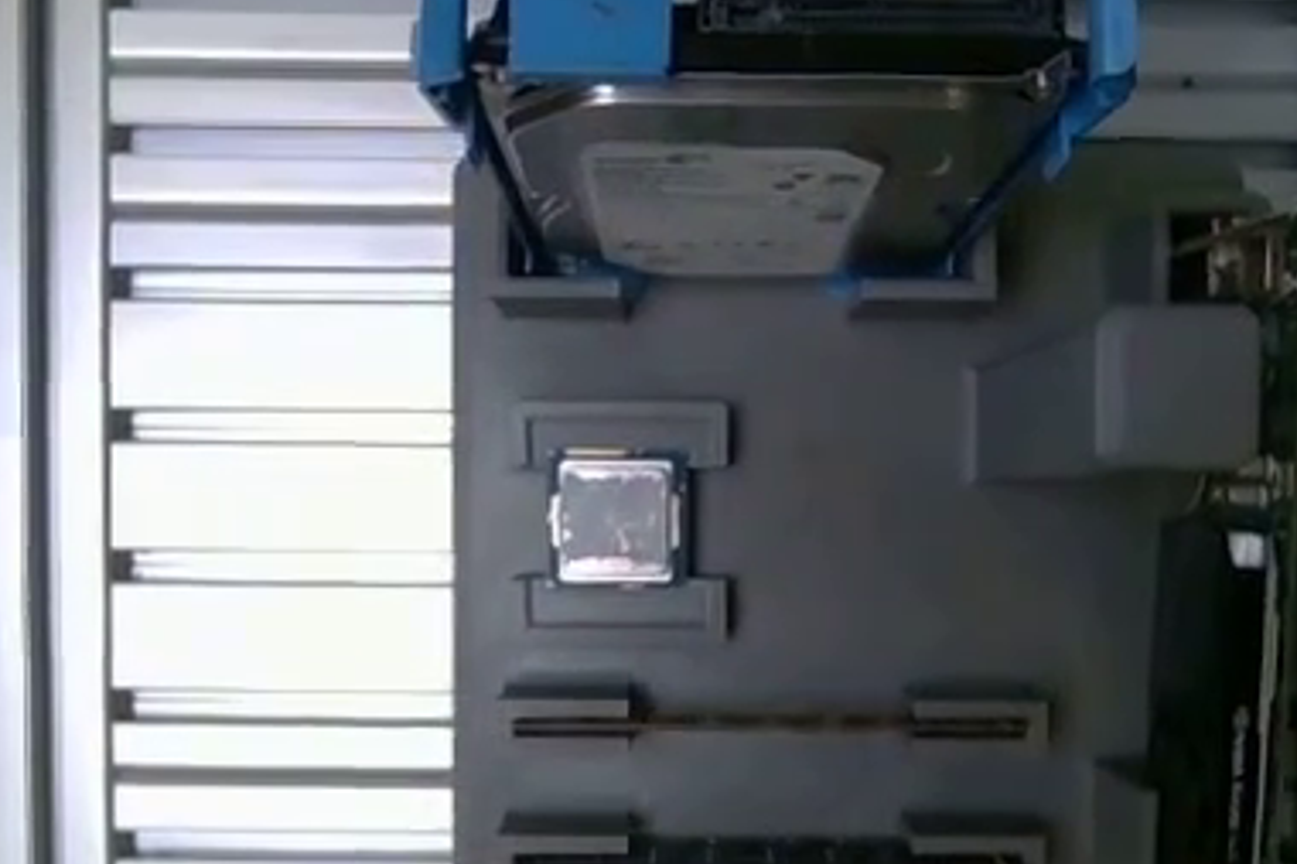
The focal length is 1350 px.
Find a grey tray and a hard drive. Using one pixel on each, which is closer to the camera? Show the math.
Grey tray: pixel (820, 513), depth: about 37.0 cm
Hard drive: pixel (769, 151), depth: about 24.9 cm
Compare the depths: 24.9 < 37.0
Answer: hard drive
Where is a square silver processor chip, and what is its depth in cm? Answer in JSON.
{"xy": [619, 513], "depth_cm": 35.9}
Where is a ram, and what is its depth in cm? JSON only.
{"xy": [769, 718], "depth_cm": 37.2}
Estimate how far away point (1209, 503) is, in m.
0.320
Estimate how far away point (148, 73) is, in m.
0.372
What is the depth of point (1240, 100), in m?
0.374
